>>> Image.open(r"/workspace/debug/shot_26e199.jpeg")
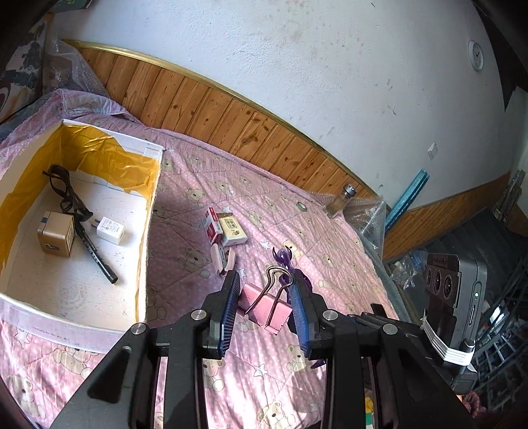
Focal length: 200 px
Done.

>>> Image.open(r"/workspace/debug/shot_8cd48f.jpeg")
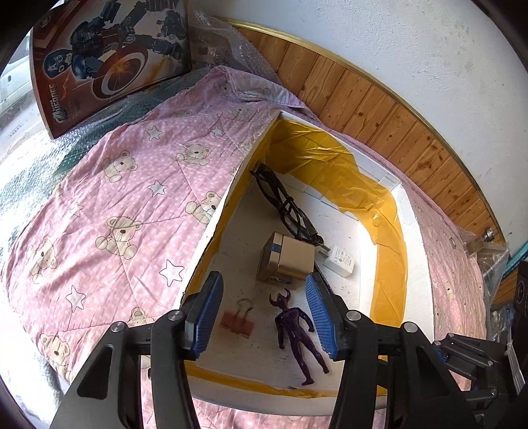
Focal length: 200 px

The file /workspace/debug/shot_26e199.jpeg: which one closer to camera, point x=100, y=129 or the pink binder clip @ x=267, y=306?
pink binder clip @ x=267, y=306
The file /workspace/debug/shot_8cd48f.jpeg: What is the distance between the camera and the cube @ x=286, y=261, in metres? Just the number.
0.209
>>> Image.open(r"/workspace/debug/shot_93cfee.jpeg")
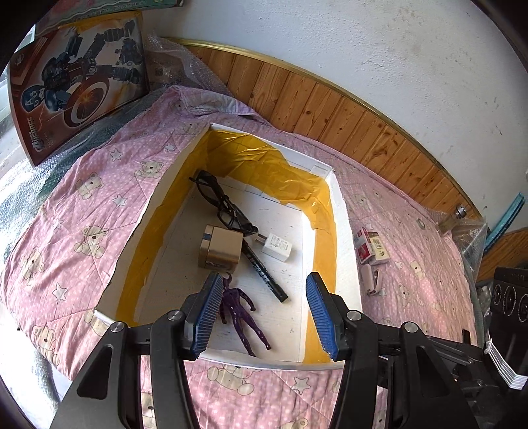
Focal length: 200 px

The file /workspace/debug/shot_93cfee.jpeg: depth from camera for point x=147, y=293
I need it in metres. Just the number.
0.215
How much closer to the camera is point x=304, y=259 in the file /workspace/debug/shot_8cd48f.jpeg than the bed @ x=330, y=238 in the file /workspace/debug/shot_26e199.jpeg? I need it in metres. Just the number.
0.548
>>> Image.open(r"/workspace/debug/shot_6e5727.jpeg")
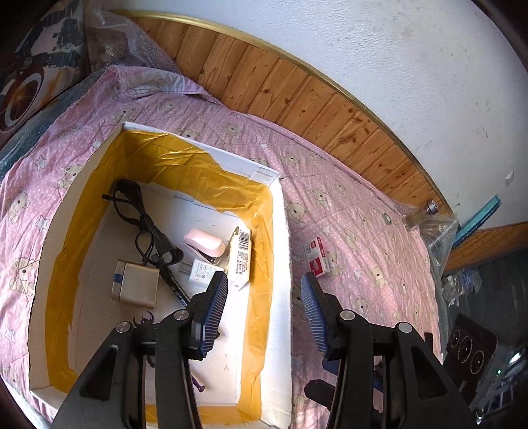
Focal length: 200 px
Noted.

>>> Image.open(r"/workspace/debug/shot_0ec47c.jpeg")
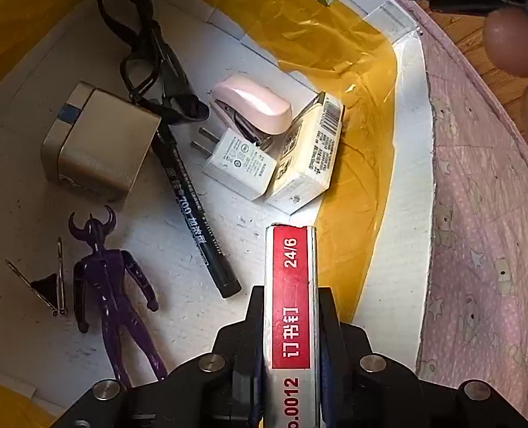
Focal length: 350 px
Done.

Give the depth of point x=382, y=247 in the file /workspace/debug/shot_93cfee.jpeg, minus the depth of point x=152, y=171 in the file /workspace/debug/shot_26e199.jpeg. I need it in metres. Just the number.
0.080
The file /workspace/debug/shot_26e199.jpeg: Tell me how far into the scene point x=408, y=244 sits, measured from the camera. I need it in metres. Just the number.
1.610
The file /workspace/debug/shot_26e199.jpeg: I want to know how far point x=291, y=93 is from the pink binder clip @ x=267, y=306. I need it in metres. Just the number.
0.717
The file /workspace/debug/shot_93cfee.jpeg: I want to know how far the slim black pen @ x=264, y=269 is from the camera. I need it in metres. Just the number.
0.291
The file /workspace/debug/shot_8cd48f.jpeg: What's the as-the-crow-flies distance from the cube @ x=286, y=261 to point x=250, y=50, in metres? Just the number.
0.599
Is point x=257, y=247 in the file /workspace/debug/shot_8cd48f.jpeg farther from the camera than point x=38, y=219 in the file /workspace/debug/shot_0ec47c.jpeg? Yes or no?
yes
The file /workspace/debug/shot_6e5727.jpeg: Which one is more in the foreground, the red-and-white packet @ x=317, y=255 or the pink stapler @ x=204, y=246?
pink stapler
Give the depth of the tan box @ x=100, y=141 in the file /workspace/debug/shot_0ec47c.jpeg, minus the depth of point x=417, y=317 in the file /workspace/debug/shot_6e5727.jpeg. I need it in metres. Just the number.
-0.330
